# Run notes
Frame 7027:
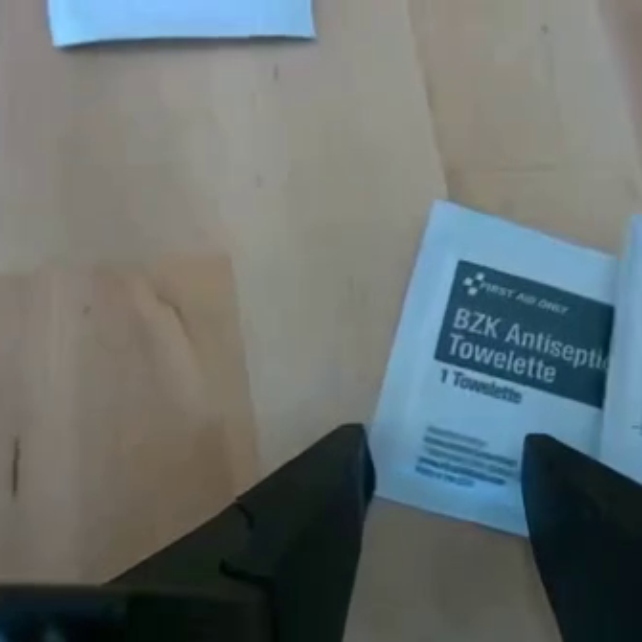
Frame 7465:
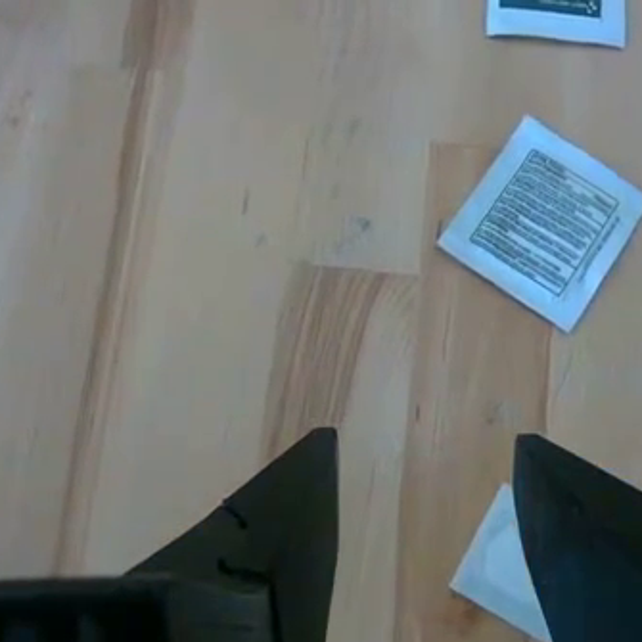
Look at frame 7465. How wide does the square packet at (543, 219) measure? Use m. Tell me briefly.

For the square packet at (543, 219), the width is 0.052 m.

